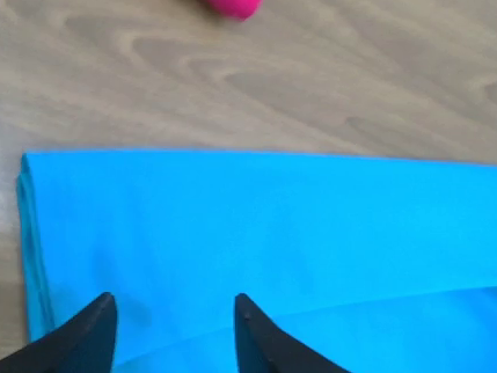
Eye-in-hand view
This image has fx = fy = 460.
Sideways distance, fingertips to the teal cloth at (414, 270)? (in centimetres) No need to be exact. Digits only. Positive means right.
+17
